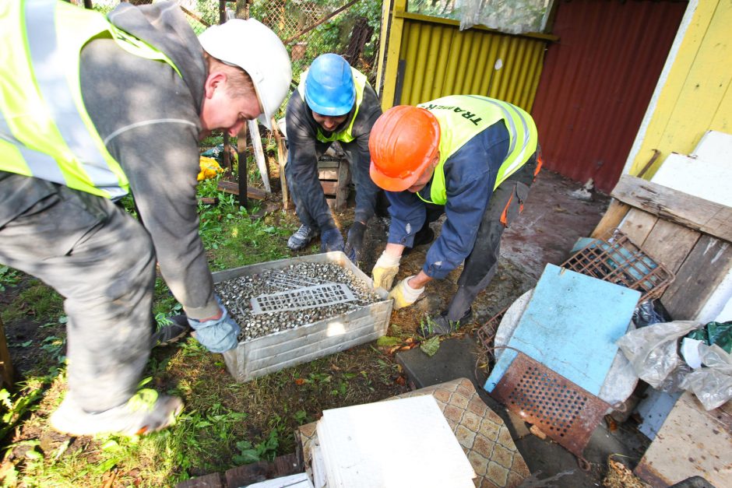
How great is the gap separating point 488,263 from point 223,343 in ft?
5.89

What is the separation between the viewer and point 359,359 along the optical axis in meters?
2.64

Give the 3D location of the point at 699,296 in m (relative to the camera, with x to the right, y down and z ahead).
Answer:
(2.05, 0.32, 2.38)

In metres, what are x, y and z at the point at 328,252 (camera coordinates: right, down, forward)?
(-0.30, 0.07, 3.10)

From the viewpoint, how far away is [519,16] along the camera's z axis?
4918 millimetres

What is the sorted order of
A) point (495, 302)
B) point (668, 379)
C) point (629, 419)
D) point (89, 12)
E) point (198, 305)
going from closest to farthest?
1. point (89, 12)
2. point (198, 305)
3. point (668, 379)
4. point (629, 419)
5. point (495, 302)

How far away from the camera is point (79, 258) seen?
5.18ft

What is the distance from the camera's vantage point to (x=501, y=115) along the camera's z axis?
96.3 inches

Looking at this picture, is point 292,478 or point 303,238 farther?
point 303,238

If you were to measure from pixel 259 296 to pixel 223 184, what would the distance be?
2261 mm

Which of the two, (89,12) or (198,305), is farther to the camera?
(198,305)

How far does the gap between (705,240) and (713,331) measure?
58cm

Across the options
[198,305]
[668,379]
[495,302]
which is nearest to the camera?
[198,305]

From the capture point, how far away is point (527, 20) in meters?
5.08

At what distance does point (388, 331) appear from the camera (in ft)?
9.51

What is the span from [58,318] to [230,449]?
1.63m

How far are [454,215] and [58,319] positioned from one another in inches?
108

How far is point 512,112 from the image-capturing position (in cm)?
263

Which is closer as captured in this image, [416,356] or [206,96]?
[206,96]

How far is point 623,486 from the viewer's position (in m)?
2.10

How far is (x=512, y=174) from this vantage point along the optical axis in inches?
104

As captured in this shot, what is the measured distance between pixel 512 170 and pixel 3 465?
10.4 ft

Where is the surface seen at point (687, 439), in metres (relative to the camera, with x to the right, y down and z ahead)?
(1.65, 1.01, 2.00)
